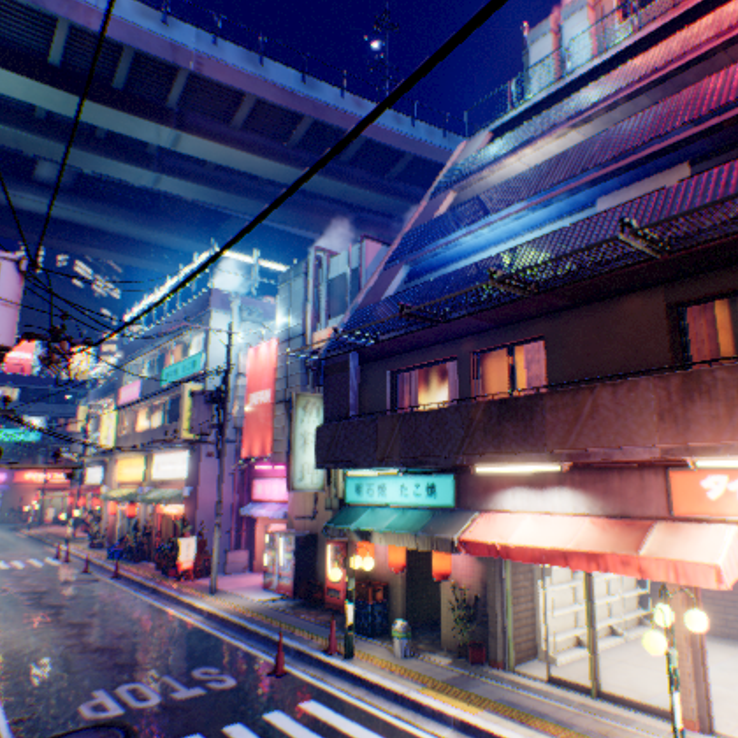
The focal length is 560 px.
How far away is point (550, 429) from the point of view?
9.55m

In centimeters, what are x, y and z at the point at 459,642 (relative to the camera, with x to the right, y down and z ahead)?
(209, 613, 1263)

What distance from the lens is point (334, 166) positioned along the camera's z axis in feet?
122

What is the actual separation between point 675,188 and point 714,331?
256 centimetres

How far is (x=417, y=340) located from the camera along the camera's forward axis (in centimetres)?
1390

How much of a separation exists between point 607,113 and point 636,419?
9952 mm

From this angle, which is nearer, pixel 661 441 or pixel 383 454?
pixel 661 441

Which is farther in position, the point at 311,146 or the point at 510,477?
the point at 311,146

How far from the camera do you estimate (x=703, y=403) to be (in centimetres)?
751

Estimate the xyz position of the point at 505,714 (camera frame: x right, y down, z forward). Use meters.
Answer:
(2.34, 5.82, 9.44)

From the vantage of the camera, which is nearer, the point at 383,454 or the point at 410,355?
the point at 383,454

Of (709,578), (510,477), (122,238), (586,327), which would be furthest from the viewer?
(122,238)

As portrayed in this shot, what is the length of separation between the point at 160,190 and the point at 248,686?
38285 mm

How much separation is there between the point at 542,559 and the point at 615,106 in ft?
38.1

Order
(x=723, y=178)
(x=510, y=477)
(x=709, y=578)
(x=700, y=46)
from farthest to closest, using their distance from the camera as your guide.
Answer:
(x=700, y=46) → (x=510, y=477) → (x=723, y=178) → (x=709, y=578)

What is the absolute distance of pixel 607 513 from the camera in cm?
965

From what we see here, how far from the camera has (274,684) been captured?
39.2 feet

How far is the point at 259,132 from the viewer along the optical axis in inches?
1368

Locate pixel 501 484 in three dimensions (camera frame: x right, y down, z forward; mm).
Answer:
(2839, 2408, 11667)

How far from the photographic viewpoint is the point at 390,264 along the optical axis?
1764cm

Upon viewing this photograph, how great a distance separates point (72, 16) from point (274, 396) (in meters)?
20.1

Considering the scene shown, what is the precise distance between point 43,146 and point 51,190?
11.1 metres

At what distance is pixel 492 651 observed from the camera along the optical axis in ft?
38.5
